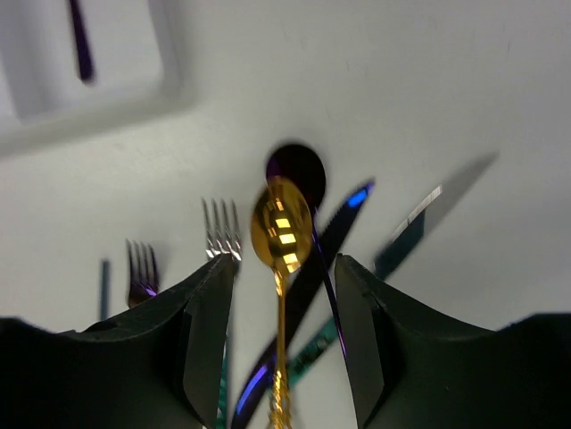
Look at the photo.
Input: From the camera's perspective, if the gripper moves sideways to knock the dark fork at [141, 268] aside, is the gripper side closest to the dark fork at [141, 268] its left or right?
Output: left
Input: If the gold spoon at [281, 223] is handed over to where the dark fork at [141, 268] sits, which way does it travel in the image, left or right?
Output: left
